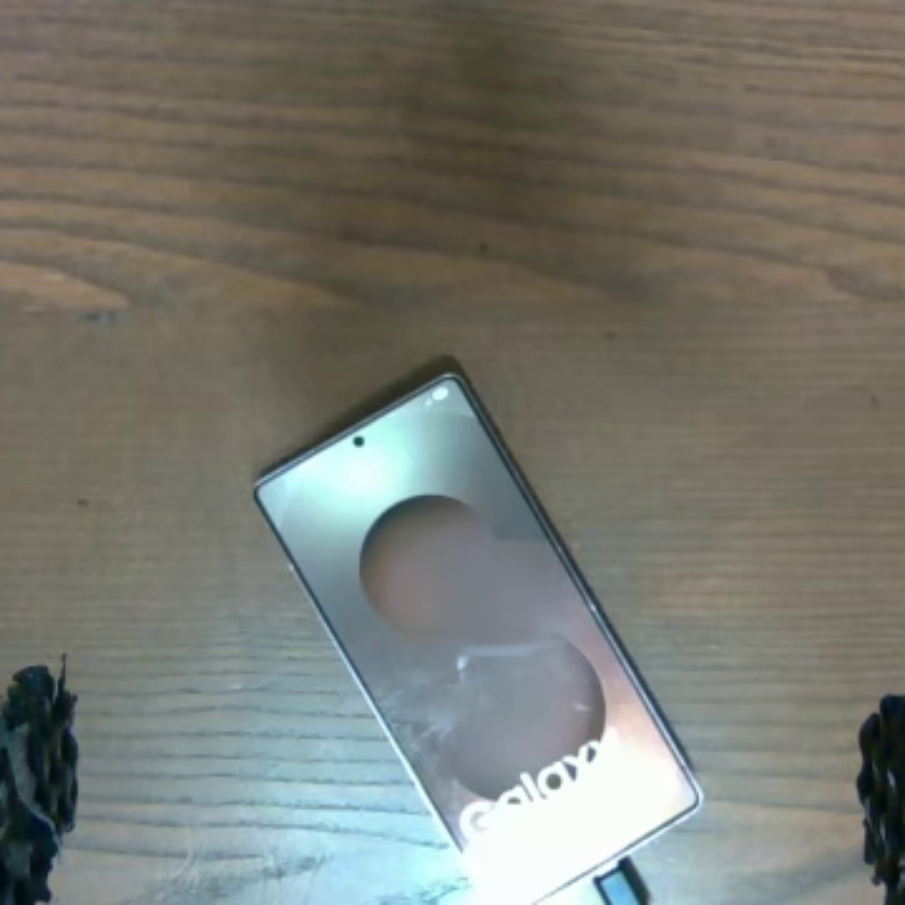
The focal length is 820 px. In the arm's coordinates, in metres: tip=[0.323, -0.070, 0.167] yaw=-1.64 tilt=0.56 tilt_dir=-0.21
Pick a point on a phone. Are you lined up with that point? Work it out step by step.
Phone: pixel (448, 592)
Where the gripper would land: (435, 608)
Gap right in the picture ≈ 0.004 m
Gap up in the picture ≈ 0.005 m
Picture right, in the arm's axes = (cos(yaw), sin(yaw)) = (cos(-1.64), sin(-1.64)) = (-0.069, -0.998)
Picture up, in the arm's axes = (-sin(yaw), cos(yaw)) = (0.998, -0.069)
Move = gap right · picture right + gap up · picture up = 0.004 · (-0.069, -0.998) + 0.005 · (0.998, -0.069) = (0.005, -0.004) m
Target = tip + move = (0.323, -0.070) + (0.005, -0.004) = (0.328, -0.074) m
Length of the move = √(0.005² + (-0.004)²) = 0.006 m
Lined up (within 0.02 m)? 0.006 < 0.02, so yes
